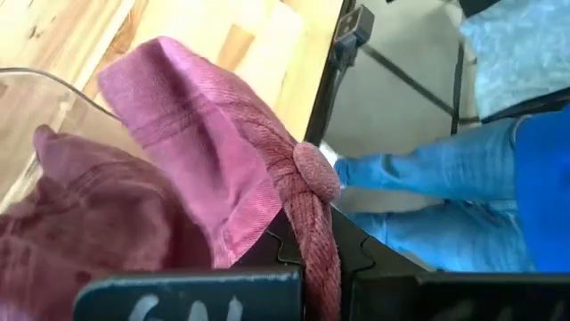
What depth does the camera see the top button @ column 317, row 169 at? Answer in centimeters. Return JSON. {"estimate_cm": 9.1}
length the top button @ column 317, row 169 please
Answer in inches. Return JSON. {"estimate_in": 0.9}
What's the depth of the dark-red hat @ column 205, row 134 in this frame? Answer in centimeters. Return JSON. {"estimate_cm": 13.4}
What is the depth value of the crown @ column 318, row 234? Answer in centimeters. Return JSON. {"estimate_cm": 7.3}
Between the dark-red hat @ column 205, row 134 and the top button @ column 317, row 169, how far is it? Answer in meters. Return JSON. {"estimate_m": 0.066}
